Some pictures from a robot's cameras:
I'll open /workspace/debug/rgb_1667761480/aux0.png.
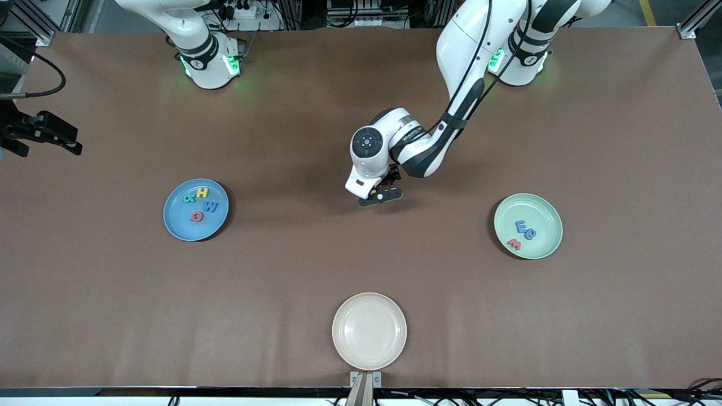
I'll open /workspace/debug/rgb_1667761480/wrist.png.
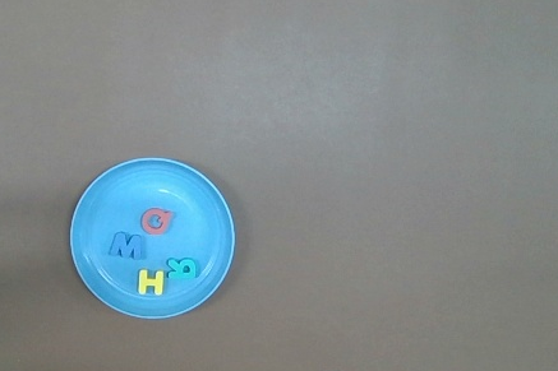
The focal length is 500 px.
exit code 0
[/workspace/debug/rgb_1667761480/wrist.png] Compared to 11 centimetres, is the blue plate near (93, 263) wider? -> yes
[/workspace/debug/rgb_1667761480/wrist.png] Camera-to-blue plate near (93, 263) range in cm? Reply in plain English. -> It's roughly 60.7 centimetres from the lens.
